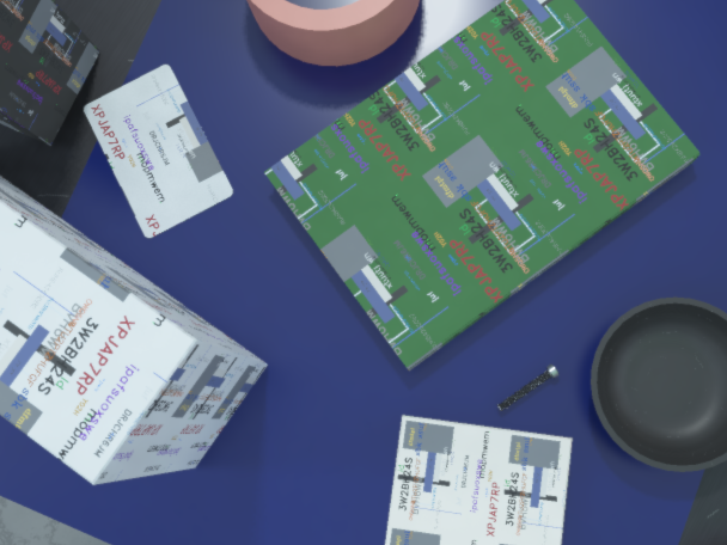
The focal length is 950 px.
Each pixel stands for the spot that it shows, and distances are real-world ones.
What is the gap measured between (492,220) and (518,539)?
0.16 m

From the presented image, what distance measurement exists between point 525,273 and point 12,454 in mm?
287

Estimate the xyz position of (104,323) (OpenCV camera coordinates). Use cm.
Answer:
(-9.8, 1.9, 36.4)

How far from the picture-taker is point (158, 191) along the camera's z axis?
524 millimetres

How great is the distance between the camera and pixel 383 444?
19.41 inches

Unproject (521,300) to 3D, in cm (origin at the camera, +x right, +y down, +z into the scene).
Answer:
(8.4, 1.5, 49.9)

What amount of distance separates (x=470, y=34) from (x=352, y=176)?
10.0cm

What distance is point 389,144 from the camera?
0.50 meters

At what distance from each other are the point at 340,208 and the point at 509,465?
157 mm

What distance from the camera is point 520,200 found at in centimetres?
49.0

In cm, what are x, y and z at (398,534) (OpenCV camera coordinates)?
(1.7, 12.7, 45.7)

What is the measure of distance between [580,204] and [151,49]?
10.02 inches

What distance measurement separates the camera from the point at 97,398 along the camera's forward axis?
36.0 centimetres

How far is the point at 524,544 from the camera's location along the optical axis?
45.1 centimetres

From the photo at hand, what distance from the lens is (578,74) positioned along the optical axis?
0.50 m

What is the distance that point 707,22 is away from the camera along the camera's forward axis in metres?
0.52

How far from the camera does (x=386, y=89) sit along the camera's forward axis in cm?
50.6

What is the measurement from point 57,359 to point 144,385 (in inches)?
1.38
